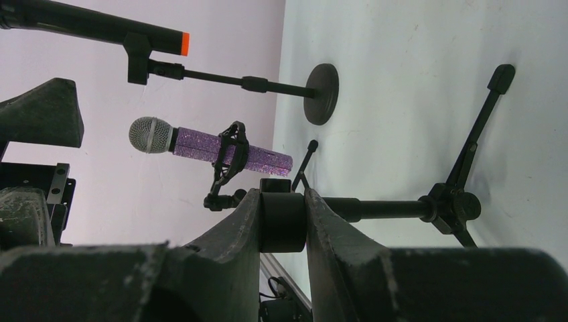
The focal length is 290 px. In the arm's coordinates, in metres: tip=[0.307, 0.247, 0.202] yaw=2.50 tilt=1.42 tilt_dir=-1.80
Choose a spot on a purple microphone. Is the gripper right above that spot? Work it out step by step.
Purple microphone: pixel (155, 137)
Spot straight below the gripper: (523, 207)
Error right in the image ≈ -0.252 m
Error up in the image ≈ 0.102 m
Image right, in the arm's axes = (cos(yaw), sin(yaw)) = (cos(2.50), sin(2.50)) = (-0.801, 0.598)
Image up, in the arm's axes = (-sin(yaw), cos(yaw)) = (-0.598, -0.801)
Move = error right × image right + error up × image up = -0.252 × (-0.801, 0.598) + 0.102 × (-0.598, -0.801) = (0.141, -0.232) m
Target = tip + move = (0.307, 0.247) + (0.141, -0.232) = (0.448, 0.015) m
Distance to move = √(0.141² + (-0.232)²) = 0.271 m
Lined up (within 0.02 m)? 0.271 ≥ 0.02, so no
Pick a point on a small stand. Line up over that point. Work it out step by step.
Small stand: pixel (320, 92)
Spot straight below the gripper: (523, 207)
Error right in the image ≈ -0.267 m
Error up in the image ≈ 0.222 m
Image right, in the arm's axes = (cos(yaw), sin(yaw)) = (cos(2.50), sin(2.50)) = (-0.801, 0.598)
Image up, in the arm's axes = (-sin(yaw), cos(yaw)) = (-0.598, -0.801)
Move = error right × image right + error up × image up = -0.267 × (-0.801, 0.598) + 0.222 × (-0.598, -0.801) = (0.081, -0.337) m
Target = tip + move = (0.307, 0.247) + (0.081, -0.337) = (0.388, -0.090) m
Distance to move = √(0.081² + (-0.337)²) = 0.347 m
Lined up before moving (within 0.02 m)? 0.347 ≥ 0.02, so no
